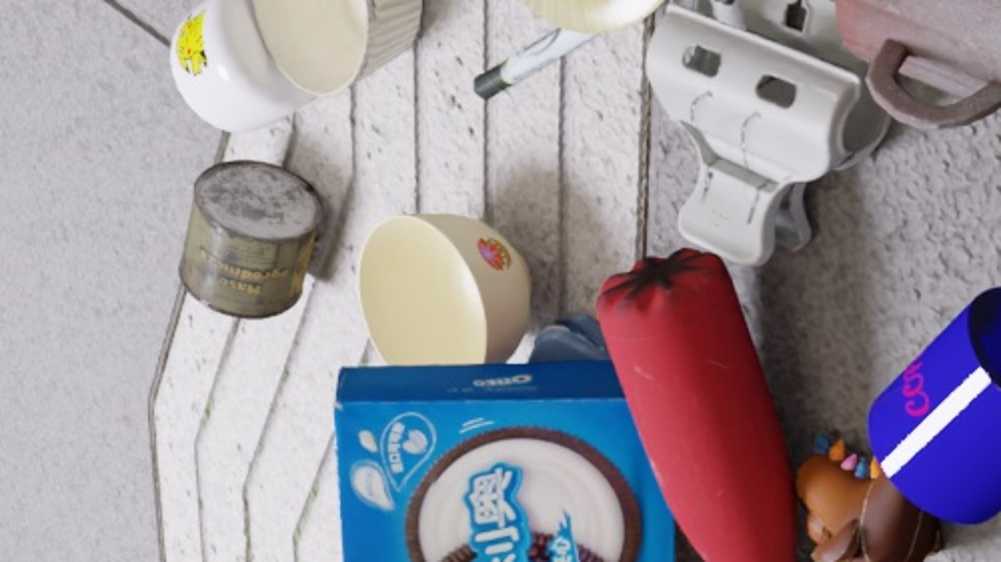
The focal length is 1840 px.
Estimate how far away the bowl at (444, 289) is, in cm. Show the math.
Edges: (358, 289), (532, 289)
Real span ≈ 10.7 cm
Span in the image = 532 − 358 = 174 px
Distance = focal length × real span / span in the image = 1840 × 10.7 / 174 = 113.1 cm
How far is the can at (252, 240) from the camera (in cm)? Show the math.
Edges: (251, 160), (251, 319)
Real span ≈ 11.1 cm
Span in the image = 319 − 160 = 159 px
Distance = focal length × real span / span in the image = 1840 × 11.1 / 159 = 128.5 cm
